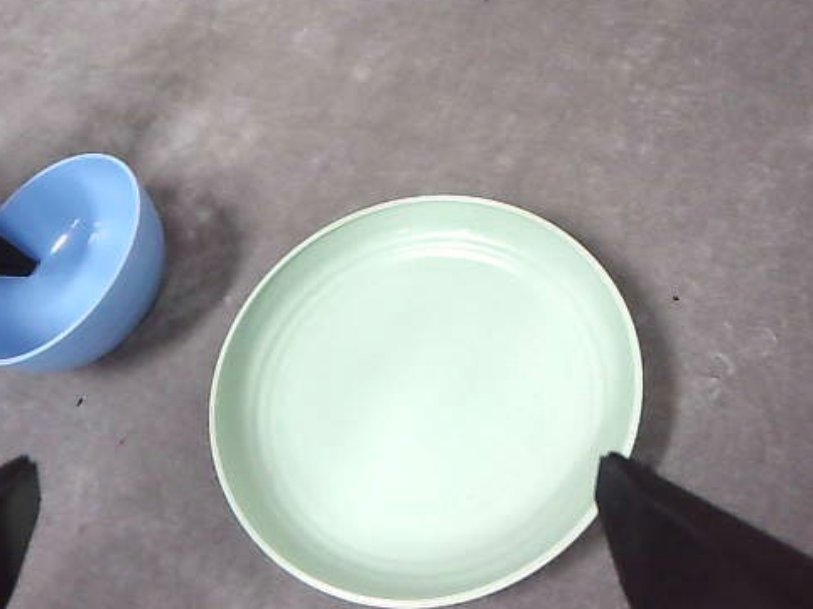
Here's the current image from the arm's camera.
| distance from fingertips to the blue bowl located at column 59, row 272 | 39.9 cm |
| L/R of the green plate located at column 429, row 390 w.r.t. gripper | right |
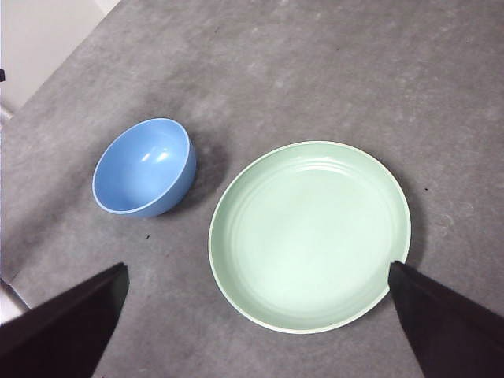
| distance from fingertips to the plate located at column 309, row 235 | 25.0 cm |
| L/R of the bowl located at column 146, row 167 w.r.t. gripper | left |
